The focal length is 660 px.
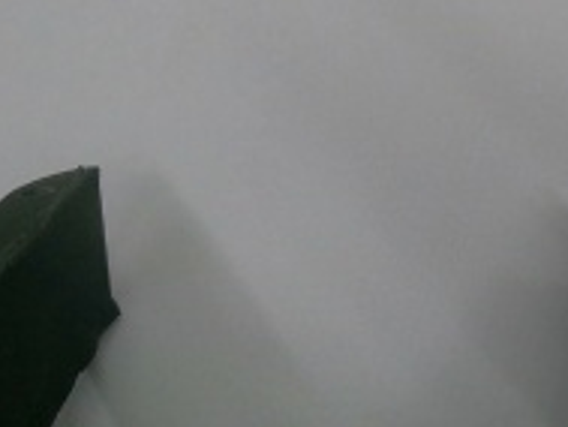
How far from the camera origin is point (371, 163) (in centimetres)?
11.2

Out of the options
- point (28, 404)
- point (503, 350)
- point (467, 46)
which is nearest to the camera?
point (28, 404)

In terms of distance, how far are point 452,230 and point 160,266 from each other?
1.86 inches

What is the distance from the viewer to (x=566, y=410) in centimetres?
9.4

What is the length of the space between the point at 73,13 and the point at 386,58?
6.3 centimetres

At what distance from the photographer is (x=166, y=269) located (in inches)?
4.16

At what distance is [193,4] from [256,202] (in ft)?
0.152

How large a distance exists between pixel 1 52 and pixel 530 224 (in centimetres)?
10.2

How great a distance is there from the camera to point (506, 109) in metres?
0.115

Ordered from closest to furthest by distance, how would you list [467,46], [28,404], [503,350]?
1. [28,404]
2. [503,350]
3. [467,46]

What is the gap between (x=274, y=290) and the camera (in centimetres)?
10.3

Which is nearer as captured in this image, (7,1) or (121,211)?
(121,211)

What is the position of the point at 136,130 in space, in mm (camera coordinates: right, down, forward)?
(-26, -15, 117)

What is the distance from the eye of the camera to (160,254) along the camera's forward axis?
0.107 meters

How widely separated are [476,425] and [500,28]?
0.073m

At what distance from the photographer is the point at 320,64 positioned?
12.1 centimetres

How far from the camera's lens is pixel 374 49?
0.401ft

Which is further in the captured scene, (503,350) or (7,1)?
(7,1)

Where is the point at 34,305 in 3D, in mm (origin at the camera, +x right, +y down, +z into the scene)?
(-27, 10, 72)

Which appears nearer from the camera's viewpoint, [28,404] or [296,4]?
[28,404]

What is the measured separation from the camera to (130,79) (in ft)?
0.399

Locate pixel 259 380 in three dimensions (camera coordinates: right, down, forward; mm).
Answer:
(-3, 24, 98)

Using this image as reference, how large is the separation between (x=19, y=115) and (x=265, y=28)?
48 millimetres
